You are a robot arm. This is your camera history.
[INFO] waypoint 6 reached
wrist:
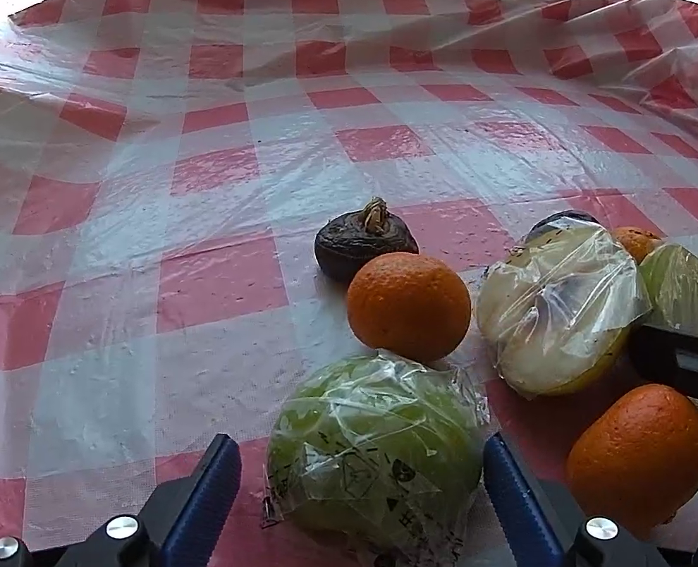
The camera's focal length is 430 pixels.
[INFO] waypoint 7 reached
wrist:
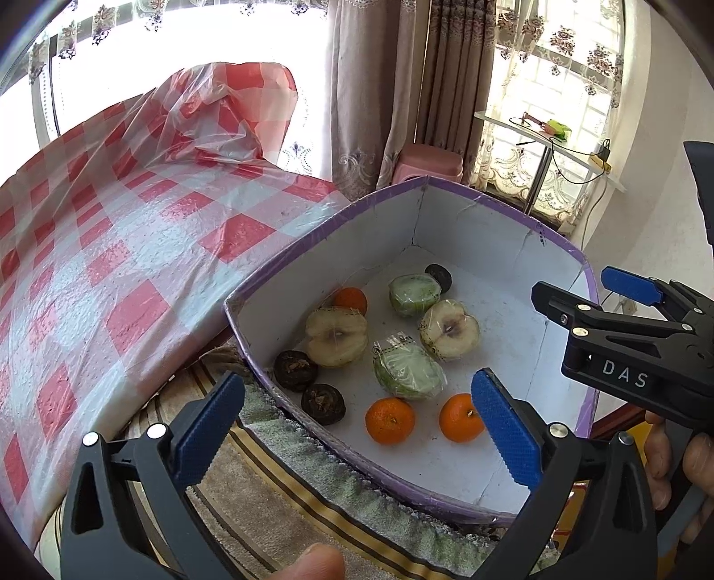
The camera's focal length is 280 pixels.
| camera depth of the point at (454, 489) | 185 millimeters |
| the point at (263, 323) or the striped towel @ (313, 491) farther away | The point at (263, 323) |
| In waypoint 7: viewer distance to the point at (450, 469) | 199 millimeters |
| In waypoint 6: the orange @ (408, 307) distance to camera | 128 millimeters |
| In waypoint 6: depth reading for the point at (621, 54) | 438 millimeters |
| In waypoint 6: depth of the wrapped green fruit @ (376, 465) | 88 millimeters |
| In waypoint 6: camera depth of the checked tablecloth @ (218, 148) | 290 millimeters |
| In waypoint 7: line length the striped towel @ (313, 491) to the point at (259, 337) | 139 millimeters |
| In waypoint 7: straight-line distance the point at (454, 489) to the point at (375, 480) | 130 millimeters |
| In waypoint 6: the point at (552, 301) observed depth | 132 millimeters |
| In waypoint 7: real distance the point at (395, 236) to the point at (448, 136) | 1256 millimeters |
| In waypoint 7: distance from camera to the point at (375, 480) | 113 millimeters |
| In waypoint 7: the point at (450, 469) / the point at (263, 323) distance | 206 millimeters |
